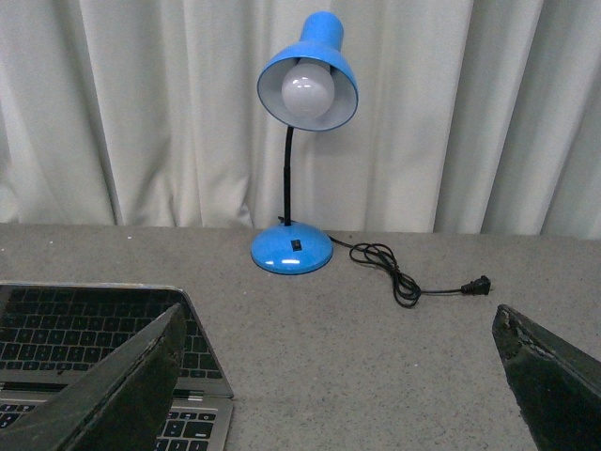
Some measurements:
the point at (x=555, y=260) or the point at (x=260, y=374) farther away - the point at (x=555, y=260)
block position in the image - not visible
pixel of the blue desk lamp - (x=321, y=105)
